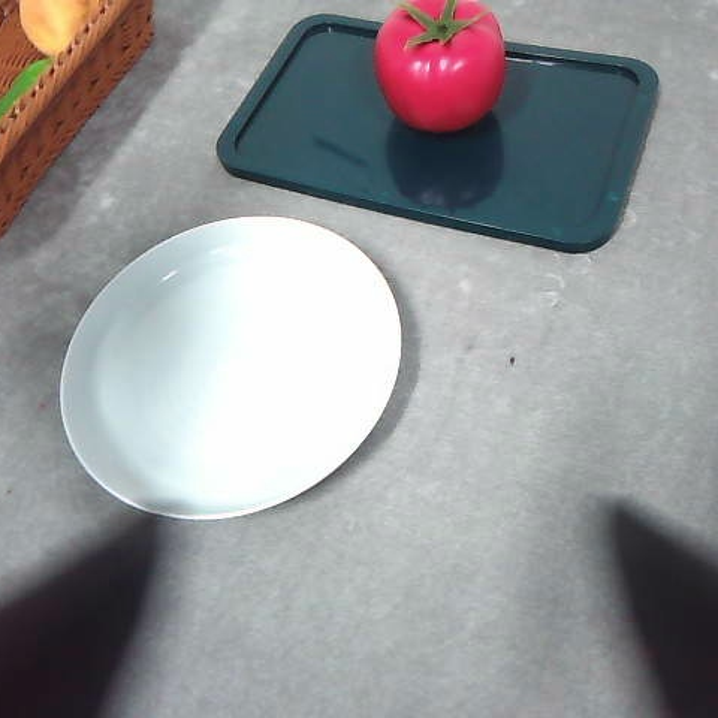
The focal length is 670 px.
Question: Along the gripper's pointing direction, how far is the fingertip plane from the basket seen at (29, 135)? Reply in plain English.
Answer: The axial distance from the jaws to the basket seen at (29, 135) is 35.7 cm.

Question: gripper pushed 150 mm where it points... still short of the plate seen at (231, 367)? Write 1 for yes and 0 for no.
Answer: 1

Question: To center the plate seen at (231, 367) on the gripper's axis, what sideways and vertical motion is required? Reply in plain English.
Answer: In the gripper's own frame, pointing the fingers straight at the plate seen at (231, 367) calls for a shift of 8.6 cm left and 6.9 cm down.

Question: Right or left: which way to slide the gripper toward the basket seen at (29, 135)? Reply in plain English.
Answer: Relative to my fingers, the basket seen at (29, 135) is on my left.

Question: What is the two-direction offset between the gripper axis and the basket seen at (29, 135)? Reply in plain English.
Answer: Aligning the claw with the basket seen at (29, 135) in the tool frame takes 23.0 cm left and 4.7 cm up.

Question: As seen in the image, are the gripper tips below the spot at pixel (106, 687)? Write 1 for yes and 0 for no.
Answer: 0.

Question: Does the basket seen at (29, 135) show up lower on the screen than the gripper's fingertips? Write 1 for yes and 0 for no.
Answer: 0.

